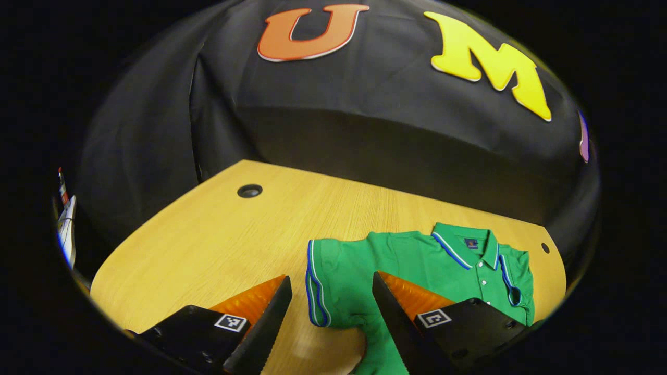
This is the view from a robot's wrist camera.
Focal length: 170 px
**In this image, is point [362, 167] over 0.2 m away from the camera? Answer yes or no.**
yes

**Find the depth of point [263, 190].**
0.304 m

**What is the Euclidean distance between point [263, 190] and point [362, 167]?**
0.196 m

